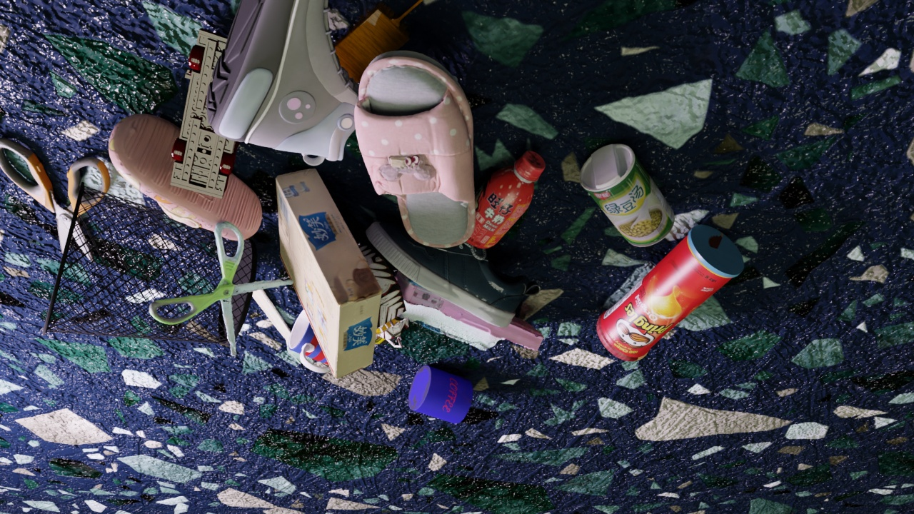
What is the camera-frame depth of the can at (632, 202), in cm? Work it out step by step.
Edge pixels: (595, 151), (657, 242)
Actual span parallel to the image plane: about 13.0 cm
Span in the image = sqrt((657 - 595)^2 + (242 - 151)^2) = 110 px
Focal length: about 660 px
Distance = focal length * actual span / span in the image = 660 * 13.0 / 110 = 78.0 cm
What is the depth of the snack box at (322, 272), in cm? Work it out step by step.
Edge pixels: (285, 173), (370, 364)
Actual span parallel to the image plane: about 25.4 cm
Span in the image = sqrt((370 - 285)^2 + (364 - 173)^2) = 209 px
Distance = focal length * actual span / span in the image = 660 * 25.4 / 209 = 80.2 cm
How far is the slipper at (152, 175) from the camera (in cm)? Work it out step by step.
Edge pixels: (115, 125), (250, 237)
Actual span parallel to the image plane: about 20.9 cm
Span in the image = sqrt((250 - 115)^2 + (237 - 125)^2) = 175 px
Distance = focal length * actual span / span in the image = 660 * 20.9 / 175 = 78.8 cm
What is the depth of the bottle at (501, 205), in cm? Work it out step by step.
Edge pixels: (536, 152), (473, 247)
Actual span parallel to the image plane: about 13.6 cm
Span in the image = sqrt((536 - 473)^2 + (247 - 152)^2) = 114 px
Distance = focal length * actual span / span in the image = 660 * 13.6 / 114 = 78.7 cm
